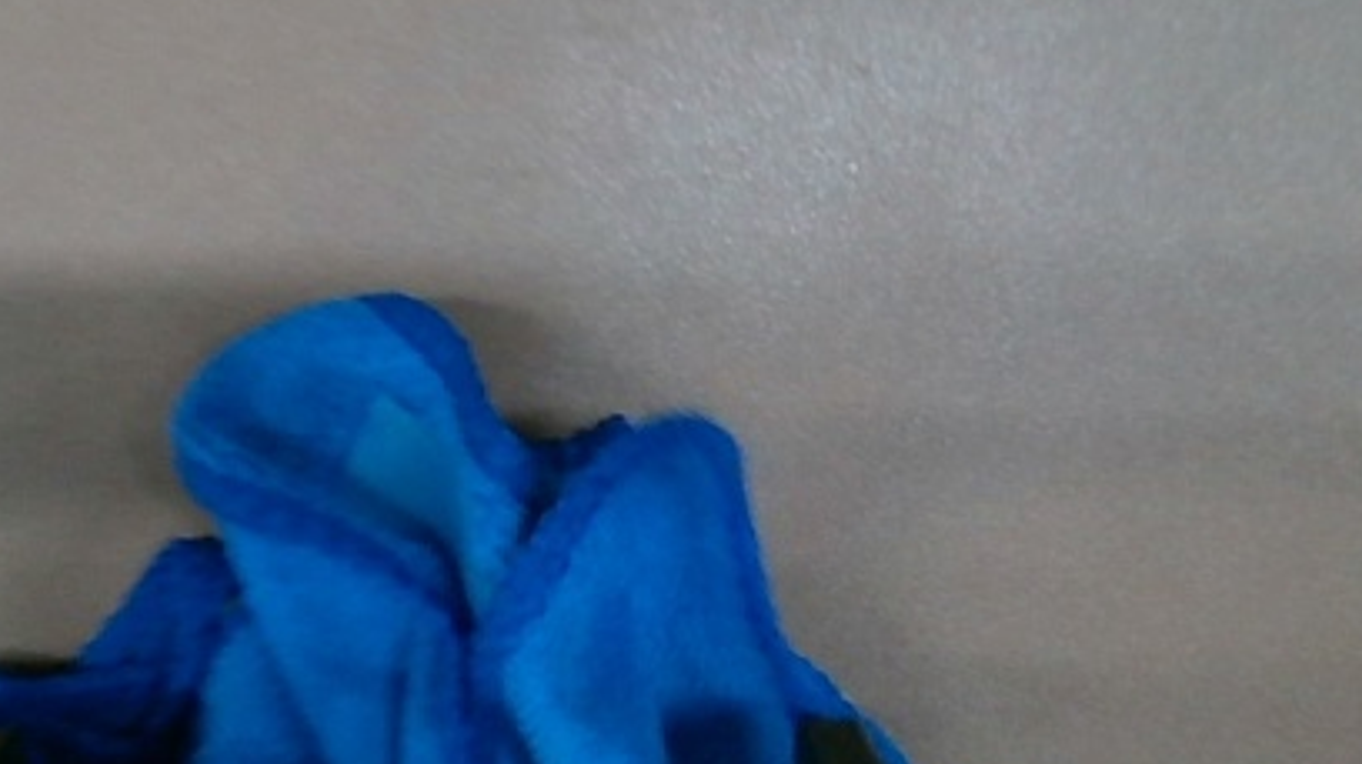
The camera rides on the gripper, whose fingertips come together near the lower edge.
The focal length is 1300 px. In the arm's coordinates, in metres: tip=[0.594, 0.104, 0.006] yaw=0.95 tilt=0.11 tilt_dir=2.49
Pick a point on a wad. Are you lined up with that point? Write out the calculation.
Wad: at (428, 608)
Where the gripper would land: (413, 748)
Error right in the image ≈ 0.003 m
Error up in the image ≈ 0.023 m
Image right, in the arm's axes = (cos(yaw), sin(yaw)) = (cos(0.95), sin(0.95)) = (0.582, 0.813)
Image up, in the arm's axes = (-sin(yaw), cos(yaw)) = (-0.813, 0.582)
Move = error right × image right + error up × image up = 0.003 × (0.582, 0.813) + 0.023 × (-0.813, 0.582) = (-0.017, 0.016) m
New position = tip + move = (0.594, 0.104) + (-0.017, 0.016) = (0.577, 0.120) m
Length of the move = √((-0.017)² + 0.016²) = 0.023 m
Lined up (within 0.02 m)? 0.023 ≥ 0.02, so no
